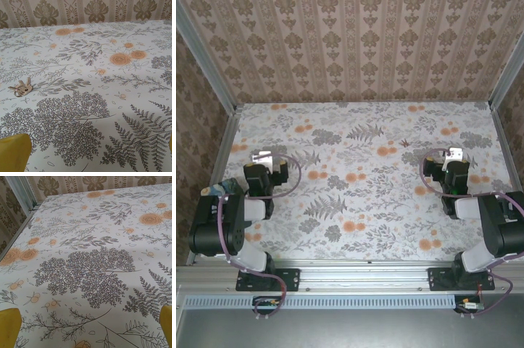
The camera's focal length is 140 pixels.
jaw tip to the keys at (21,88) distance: 19cm
